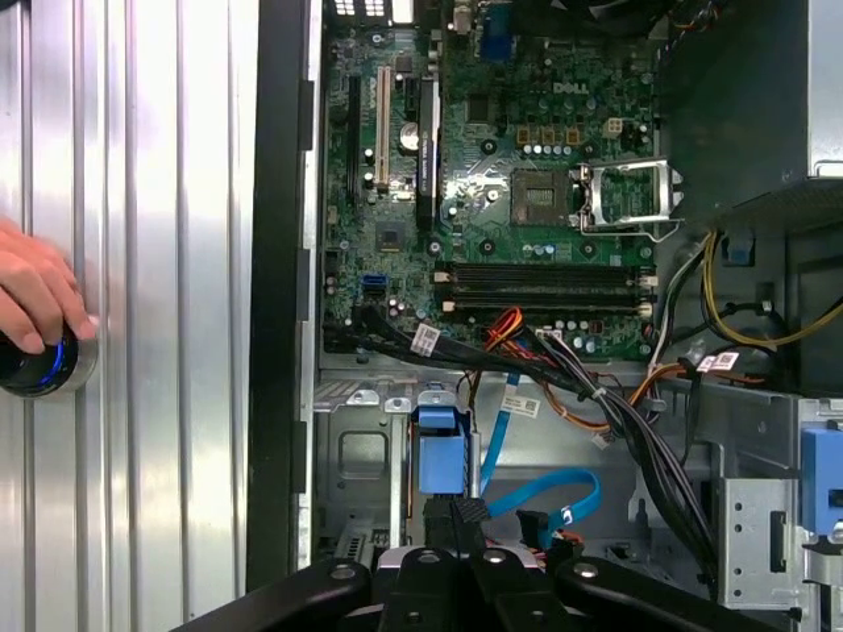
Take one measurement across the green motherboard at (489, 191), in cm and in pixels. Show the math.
Actual size ≈ 20.2 cm
Opposite edges: (487, 323), (492, 51)
Size in pixels = sqrt((492 - 487)^2 + (323 - 51)^2) = 272 px
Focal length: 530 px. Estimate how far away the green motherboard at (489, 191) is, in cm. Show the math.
Distance from the camera = focal length * actual size / size in pixels = 530 * 20.2 / 272 = 39.4 cm
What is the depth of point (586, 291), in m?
0.378
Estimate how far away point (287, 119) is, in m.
0.226
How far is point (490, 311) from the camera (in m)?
0.375
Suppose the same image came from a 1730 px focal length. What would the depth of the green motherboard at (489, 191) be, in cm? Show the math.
Distance from the camera = focal length * actual size / size in pixels = 1730 * 20.2 / 272 = 128.5 cm
